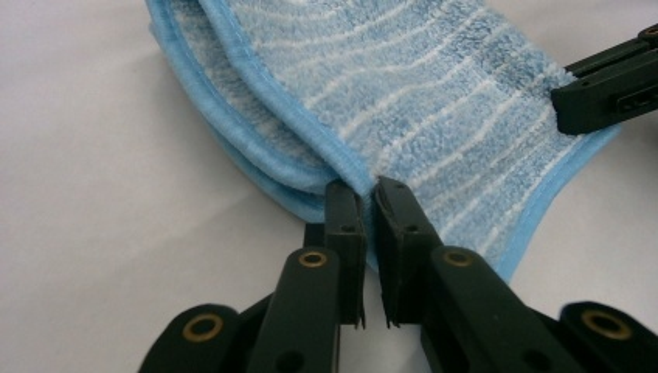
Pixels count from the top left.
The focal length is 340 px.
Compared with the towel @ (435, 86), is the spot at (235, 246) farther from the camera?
No
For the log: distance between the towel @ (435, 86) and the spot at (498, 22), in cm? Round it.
5 cm
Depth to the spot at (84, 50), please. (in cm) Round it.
14 cm
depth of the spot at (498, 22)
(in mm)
158 mm
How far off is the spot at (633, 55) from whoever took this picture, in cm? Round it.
15 cm
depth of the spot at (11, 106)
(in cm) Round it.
12 cm
